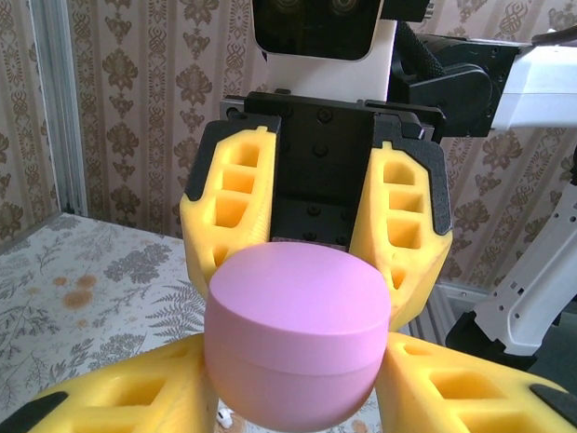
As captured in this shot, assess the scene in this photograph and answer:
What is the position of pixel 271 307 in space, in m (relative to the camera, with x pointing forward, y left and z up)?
(0.068, 0.003, -0.017)

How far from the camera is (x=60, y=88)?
67.7cm

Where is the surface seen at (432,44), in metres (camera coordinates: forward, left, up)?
(0.223, -0.089, 0.107)

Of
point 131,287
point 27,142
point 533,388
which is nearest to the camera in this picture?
point 533,388

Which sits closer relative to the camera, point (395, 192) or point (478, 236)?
point (395, 192)

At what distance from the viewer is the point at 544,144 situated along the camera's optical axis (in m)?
0.620

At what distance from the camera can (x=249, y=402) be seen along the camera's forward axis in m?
0.067

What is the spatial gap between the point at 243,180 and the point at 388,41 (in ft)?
0.251

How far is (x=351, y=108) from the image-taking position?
142 millimetres

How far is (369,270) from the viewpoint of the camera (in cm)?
8.7

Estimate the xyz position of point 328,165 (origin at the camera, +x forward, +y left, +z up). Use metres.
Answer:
(0.156, -0.017, 0.022)

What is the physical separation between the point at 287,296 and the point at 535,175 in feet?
2.399

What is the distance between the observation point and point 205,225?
0.353ft

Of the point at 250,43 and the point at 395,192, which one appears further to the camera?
the point at 250,43

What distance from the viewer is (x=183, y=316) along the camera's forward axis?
0.562 meters

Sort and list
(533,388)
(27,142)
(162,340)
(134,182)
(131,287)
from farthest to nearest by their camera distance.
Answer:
(134,182) → (27,142) → (131,287) → (162,340) → (533,388)

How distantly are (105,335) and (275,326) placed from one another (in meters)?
0.529

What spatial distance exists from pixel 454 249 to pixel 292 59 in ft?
2.259

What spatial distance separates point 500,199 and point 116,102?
752 mm

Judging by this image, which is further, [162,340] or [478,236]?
[478,236]

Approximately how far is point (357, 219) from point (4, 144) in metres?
0.715

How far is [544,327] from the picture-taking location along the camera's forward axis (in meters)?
0.389

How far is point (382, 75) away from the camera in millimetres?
148
